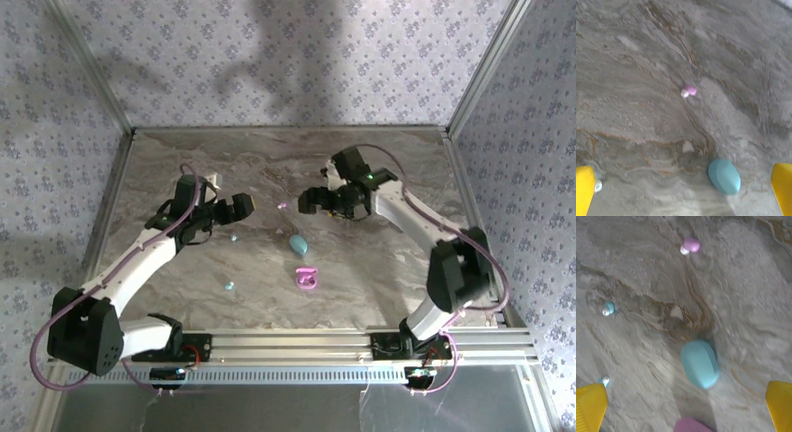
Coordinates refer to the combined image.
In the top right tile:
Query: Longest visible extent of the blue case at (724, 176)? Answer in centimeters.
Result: approximately 6.2 centimeters
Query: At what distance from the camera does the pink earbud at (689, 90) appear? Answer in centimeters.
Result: approximately 28.6 centimeters
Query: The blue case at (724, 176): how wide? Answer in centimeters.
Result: approximately 4.4 centimeters
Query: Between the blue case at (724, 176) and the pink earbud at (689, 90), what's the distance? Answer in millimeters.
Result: approximately 144 millimeters
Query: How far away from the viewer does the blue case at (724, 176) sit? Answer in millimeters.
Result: approximately 269 millimeters
